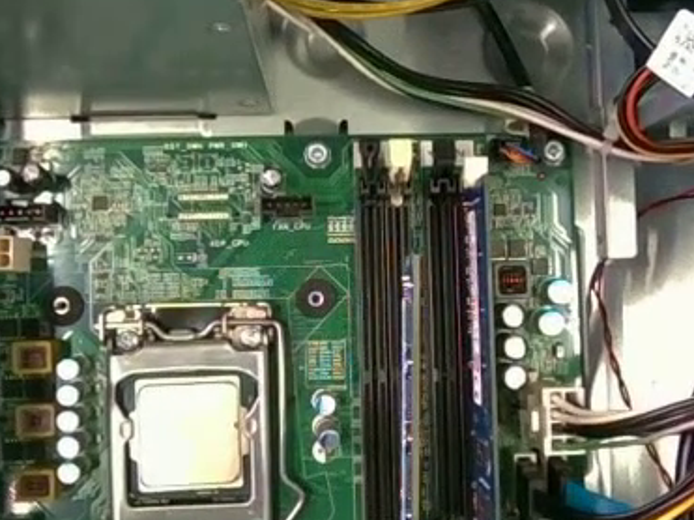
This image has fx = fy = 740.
Can you tell how far the surface at (247, 350) is from the camera?
A. 21.7 centimetres B. 10.0 centimetres
-> A
How far into the scene is the surface at (683, 375), counting from the camera?
A. 12.5 centimetres B. 24.2 centimetres
-> B
Under 10 centimetres from the camera, the surface at (472, 397)?
A. Yes B. No
-> B
Give the depth of the surface at (513, 231) relative to the camera.
A. 43.4 centimetres B. 22.6 centimetres
-> B
Tell me the distance from the viewpoint to the surface at (631, 66).
A. 97.3 centimetres B. 37.7 centimetres C. 60.6 centimetres D. 23.5 centimetres
-> D
Say the depth of the surface at (107, 416).
A. 21.6 centimetres B. 45.7 centimetres
-> A
